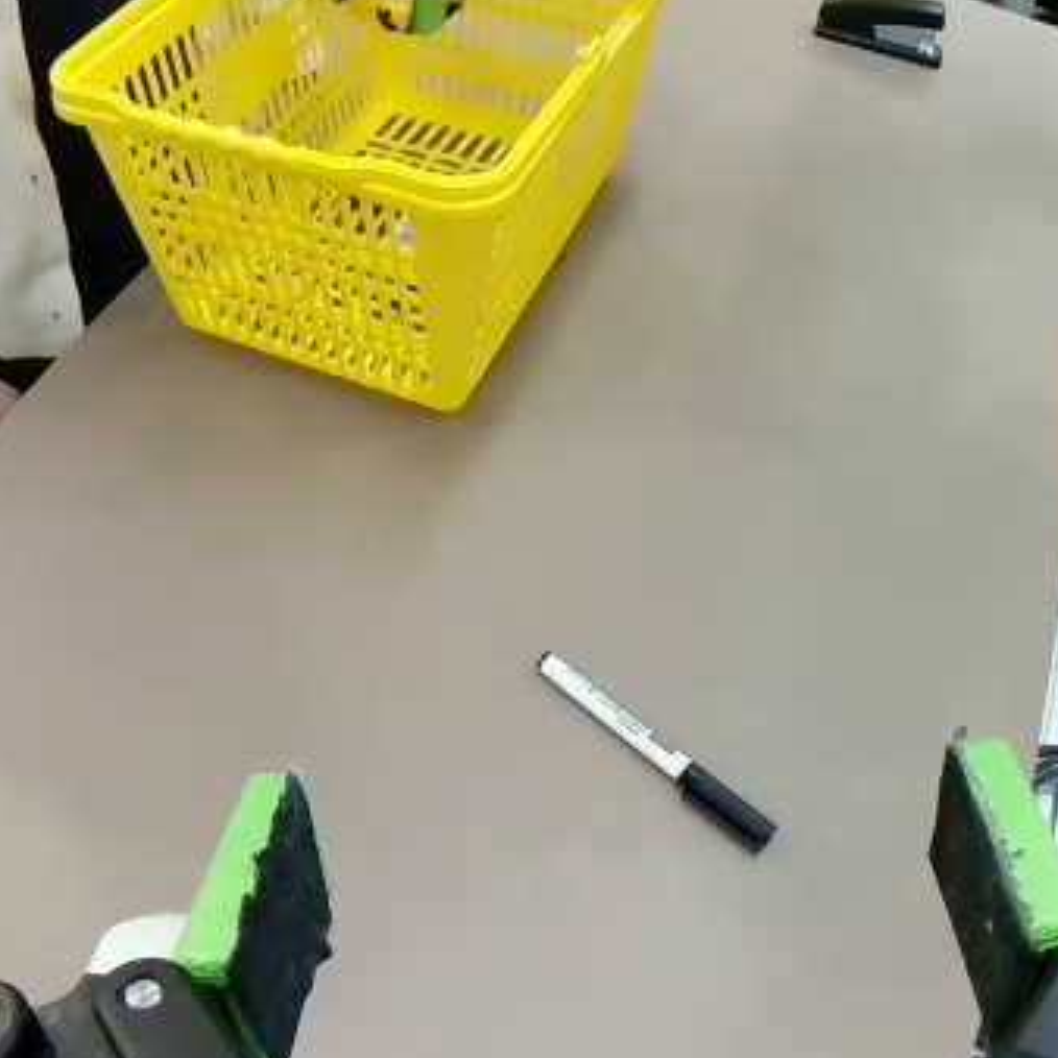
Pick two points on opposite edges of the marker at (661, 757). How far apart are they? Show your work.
Actual size ≈ 13.6 cm
Edges: (540, 663), (767, 840)
Size in pixels = √((767 − 540)² + (840 − 663)²) = 288 px
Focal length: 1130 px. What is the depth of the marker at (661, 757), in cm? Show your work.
Depth = focal length × actual size ÷ size in pixels = 1130 × 13.6 ÷ 288 = 53.4 cm
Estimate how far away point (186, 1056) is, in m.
0.084
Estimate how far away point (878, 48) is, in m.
0.955
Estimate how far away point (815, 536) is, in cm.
60.1
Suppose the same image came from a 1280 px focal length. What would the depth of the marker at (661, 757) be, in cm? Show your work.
Depth = focal length × actual size ÷ size in pixels = 1280 × 13.6 ÷ 288 = 60.4 cm
